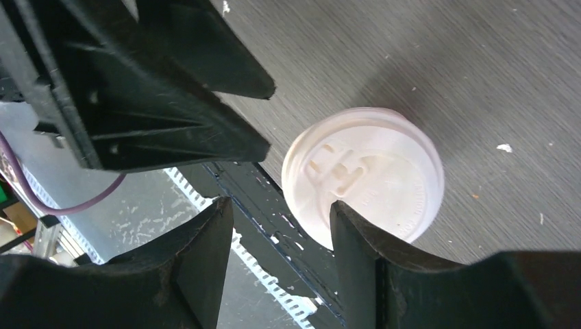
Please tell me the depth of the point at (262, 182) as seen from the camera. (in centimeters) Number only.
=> 35.1
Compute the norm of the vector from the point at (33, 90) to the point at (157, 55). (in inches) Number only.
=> 2.0
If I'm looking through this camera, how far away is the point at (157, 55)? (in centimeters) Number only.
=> 11.0
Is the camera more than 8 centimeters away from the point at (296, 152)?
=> yes
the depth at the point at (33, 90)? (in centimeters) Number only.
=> 11.1
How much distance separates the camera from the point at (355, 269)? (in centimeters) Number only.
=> 9.4
